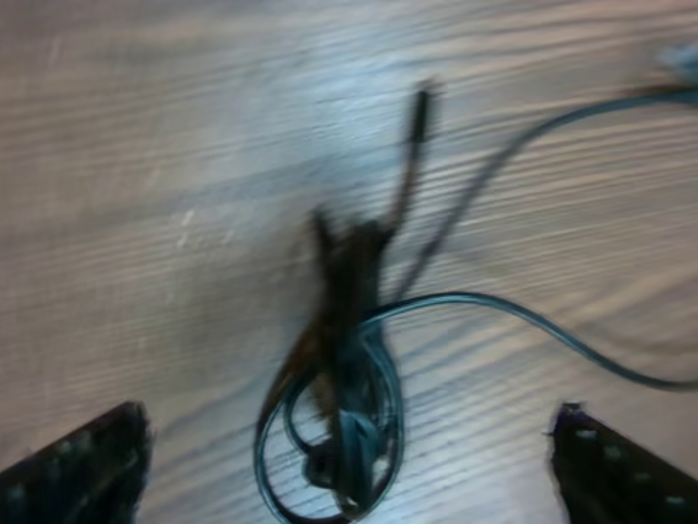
Prompt: Which of the spot at (x=28, y=465) and the spot at (x=621, y=274) is at the greater distance from the camera? Reply in plain English.
Response: The spot at (x=621, y=274) is farther.

Prompt: How far is the spot at (x=473, y=106) from where the picture was taken? (in cm) Roughly is fine. Reply in plain English.
Response: About 22 cm from the camera.

Prompt: Estimate the camera's range to the small coiled knot at (x=354, y=363). (in cm) Roughly is fine. Reply in plain English.
Response: Estimated at 21 cm.

